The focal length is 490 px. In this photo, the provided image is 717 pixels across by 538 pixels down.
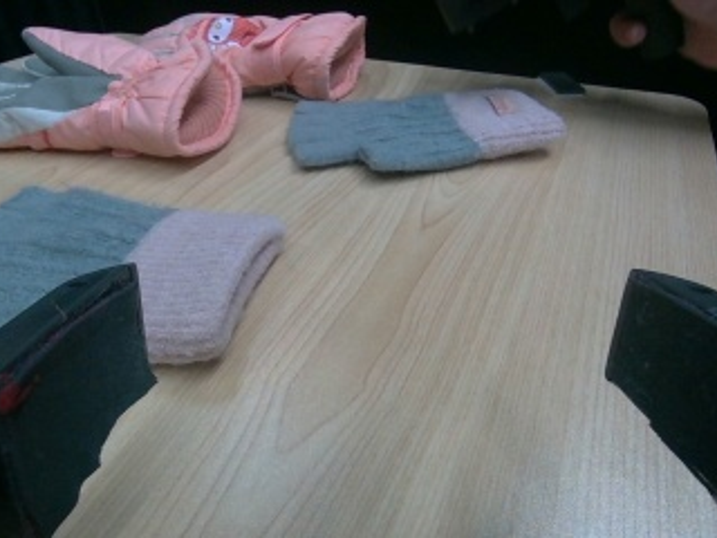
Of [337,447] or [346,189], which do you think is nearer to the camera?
[337,447]

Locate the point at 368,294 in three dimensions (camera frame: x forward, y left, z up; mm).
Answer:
(194, -4, -10)

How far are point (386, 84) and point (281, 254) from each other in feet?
0.775

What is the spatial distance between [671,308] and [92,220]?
0.727 ft

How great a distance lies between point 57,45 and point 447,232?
11.41 inches

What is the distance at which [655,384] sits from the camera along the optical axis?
8.4 centimetres

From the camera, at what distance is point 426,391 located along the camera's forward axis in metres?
0.157

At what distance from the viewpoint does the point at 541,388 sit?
0.158 m

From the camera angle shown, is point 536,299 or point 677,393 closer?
point 677,393

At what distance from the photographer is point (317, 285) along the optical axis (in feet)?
0.649

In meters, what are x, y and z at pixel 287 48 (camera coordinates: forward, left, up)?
(0.336, 0.050, 0.154)

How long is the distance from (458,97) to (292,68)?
0.116 metres

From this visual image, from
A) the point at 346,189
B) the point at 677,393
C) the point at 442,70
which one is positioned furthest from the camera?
the point at 442,70

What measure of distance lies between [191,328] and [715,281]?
20.2 cm

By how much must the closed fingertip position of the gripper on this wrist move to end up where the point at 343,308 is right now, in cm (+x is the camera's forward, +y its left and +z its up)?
(7.4, 0.9, -0.8)

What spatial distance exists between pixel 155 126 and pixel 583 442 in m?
0.245

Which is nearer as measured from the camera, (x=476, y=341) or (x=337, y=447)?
(x=337, y=447)

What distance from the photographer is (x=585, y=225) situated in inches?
9.19

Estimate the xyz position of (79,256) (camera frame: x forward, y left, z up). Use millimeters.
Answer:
(198, 117, 5)

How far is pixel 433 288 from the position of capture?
0.197 m

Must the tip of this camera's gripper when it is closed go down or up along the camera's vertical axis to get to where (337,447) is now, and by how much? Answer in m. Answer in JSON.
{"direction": "down", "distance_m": 0.044}

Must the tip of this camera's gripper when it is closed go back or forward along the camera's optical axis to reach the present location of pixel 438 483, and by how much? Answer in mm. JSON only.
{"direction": "forward", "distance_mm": 20}

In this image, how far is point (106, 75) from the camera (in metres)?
0.296

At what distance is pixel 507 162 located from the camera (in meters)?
0.284

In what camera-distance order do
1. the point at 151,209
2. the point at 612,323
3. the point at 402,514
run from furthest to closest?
1. the point at 151,209
2. the point at 612,323
3. the point at 402,514

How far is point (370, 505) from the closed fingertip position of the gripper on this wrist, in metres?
0.057

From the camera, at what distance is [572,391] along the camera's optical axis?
15.8cm
